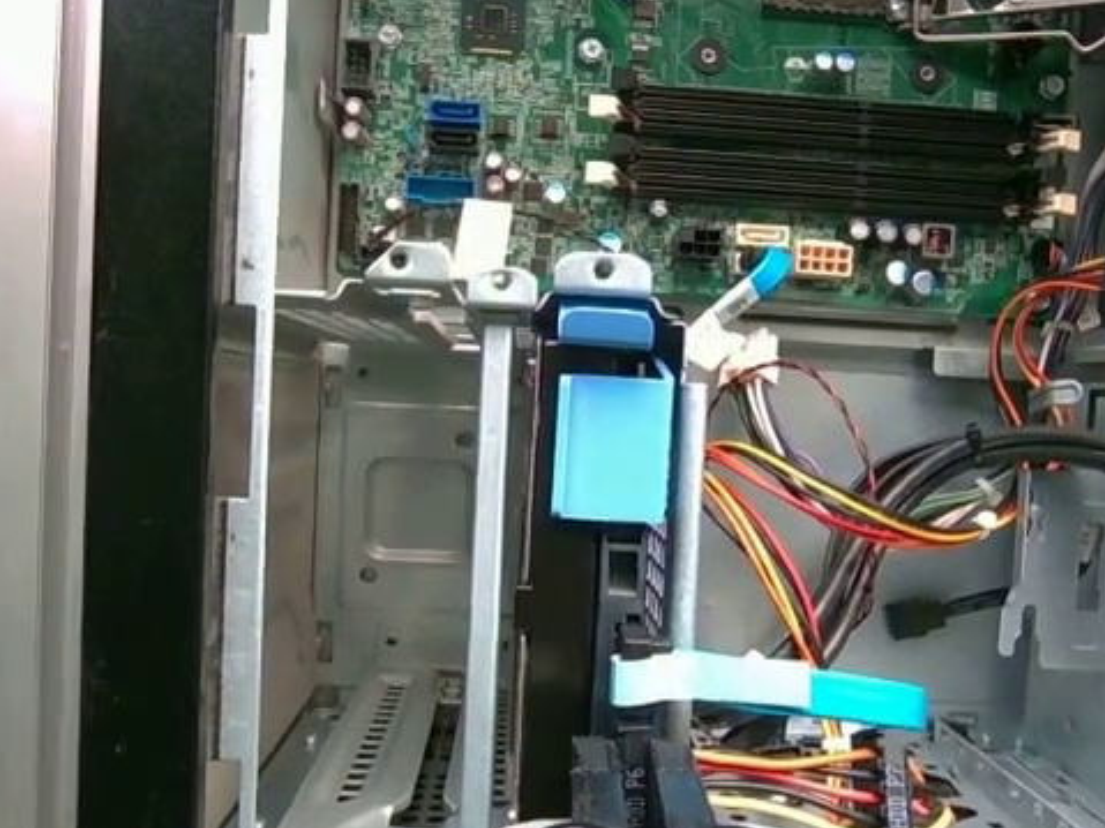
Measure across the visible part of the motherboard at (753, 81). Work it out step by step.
True size ≈ 24.5 cm
Edges: (342, 47), (1064, 108)
Size in the image = sqrt((1064 - 342)^2 + (108 - 47)^2) = 725 px
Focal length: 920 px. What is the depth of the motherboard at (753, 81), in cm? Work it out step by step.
Depth = focal length * true size / size in the image = 920 * 24.5 / 725 = 31.1 cm
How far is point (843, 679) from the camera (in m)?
0.165
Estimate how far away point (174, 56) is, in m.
0.142
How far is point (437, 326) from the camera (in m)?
0.225
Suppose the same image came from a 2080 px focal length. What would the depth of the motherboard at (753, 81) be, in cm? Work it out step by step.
Depth = focal length * true size / size in the image = 2080 * 24.5 / 725 = 70.3 cm
